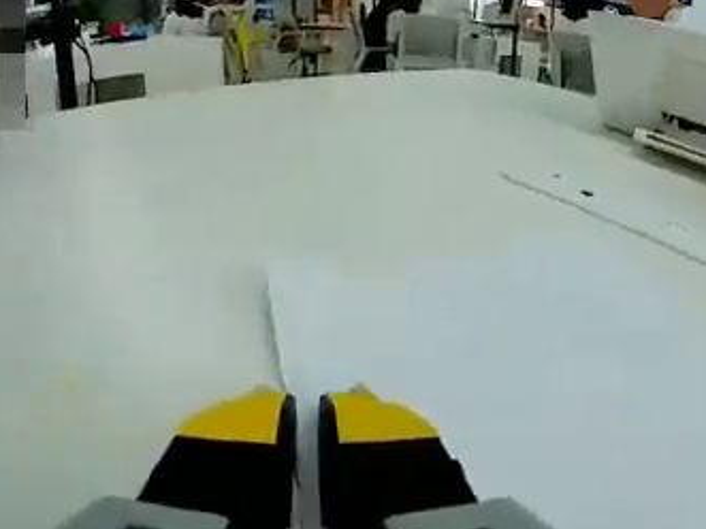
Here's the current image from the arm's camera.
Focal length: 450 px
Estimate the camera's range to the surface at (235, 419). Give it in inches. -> Around 3.8 inches.
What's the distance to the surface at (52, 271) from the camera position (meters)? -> Somewhere near 0.173 meters.
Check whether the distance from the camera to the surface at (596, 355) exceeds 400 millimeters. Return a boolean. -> False
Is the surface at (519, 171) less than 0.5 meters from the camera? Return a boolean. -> True
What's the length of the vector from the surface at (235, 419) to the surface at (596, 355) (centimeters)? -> Roughly 13.0 centimeters.
